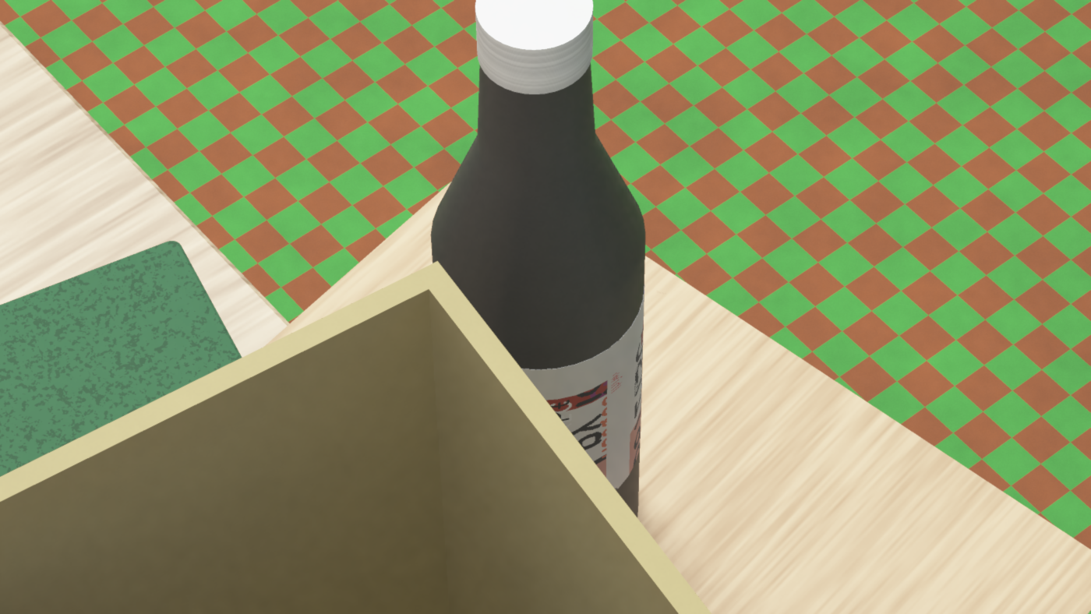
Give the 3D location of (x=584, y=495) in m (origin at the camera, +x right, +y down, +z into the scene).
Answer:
(0.010, 0.047, 0.771)

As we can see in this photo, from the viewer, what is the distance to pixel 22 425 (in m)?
0.943

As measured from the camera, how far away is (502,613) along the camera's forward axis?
0.885 m

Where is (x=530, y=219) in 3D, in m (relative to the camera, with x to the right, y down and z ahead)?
(-0.004, -0.023, 0.825)

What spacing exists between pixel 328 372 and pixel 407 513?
3.37 inches

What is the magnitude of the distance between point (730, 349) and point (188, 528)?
244 millimetres

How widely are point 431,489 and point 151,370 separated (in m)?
0.121

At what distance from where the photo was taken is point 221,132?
201.4 cm

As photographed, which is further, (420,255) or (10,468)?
(420,255)

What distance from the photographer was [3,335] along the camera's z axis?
964 mm

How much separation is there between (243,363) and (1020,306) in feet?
3.897

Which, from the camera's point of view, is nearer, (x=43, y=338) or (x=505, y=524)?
(x=505, y=524)

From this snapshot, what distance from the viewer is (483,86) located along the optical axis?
80.2 cm

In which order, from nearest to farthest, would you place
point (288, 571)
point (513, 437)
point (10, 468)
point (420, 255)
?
point (513, 437), point (288, 571), point (10, 468), point (420, 255)

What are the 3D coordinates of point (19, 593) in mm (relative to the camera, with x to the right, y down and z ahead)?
(-137, 74, 802)

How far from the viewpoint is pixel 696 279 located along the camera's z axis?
1.937 m

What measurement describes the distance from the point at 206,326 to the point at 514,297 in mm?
160

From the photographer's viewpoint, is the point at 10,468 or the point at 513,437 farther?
the point at 10,468

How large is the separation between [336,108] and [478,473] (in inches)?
47.28

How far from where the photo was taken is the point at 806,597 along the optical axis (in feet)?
3.115

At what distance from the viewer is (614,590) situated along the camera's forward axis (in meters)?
0.784

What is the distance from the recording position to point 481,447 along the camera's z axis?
831mm

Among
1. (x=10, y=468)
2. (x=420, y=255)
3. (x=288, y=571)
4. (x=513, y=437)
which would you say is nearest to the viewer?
(x=513, y=437)
